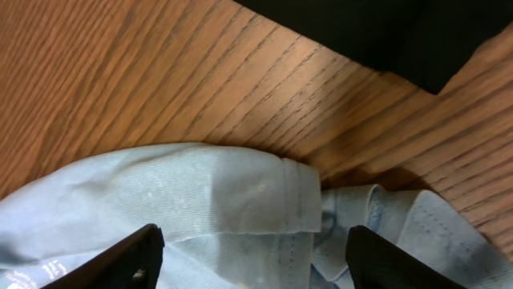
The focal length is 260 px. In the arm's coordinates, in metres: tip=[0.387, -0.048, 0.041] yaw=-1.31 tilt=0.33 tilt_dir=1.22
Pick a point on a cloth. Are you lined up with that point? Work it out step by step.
Cloth: pixel (414, 38)
Going straight down, the gripper lands at: (267, 211)
Error right in the picture ≈ 0.053 m
Error up in the picture ≈ 0.072 m
Picture right, in the arm's axes = (cos(yaw), sin(yaw)) = (cos(-1.31), sin(-1.31)) = (0.258, -0.966)
Picture up, in the arm's axes = (-sin(yaw), cos(yaw)) = (0.966, 0.258)
Move = error right × picture right + error up × picture up = 0.053 × (0.258, -0.966) + 0.072 × (0.966, 0.258) = (0.083, -0.033) m
New position = tip + move = (0.387, -0.048) + (0.083, -0.033) = (0.470, -0.081) m
Distance to move = √(0.083² + (-0.033)²) = 0.089 m
Lined up (within 0.02 m)? 0.089 ≥ 0.02, so no
